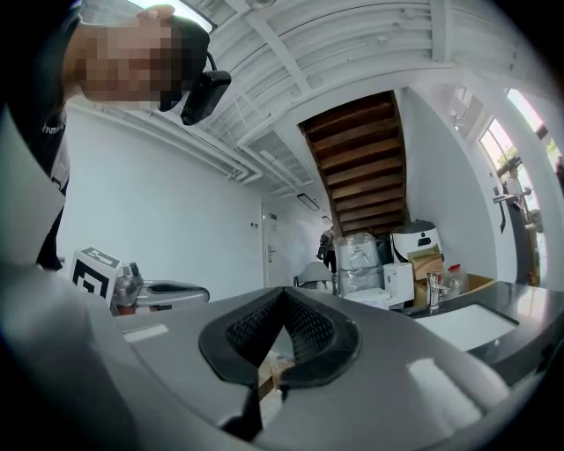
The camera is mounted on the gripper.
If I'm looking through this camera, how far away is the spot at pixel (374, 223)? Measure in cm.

234.4 centimetres

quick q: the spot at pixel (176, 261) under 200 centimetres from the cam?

yes

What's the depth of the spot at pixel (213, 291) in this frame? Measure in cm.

159.2 centimetres

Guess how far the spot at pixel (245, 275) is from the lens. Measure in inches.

82.7 inches

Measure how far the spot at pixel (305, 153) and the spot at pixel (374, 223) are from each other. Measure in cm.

185.6 centimetres

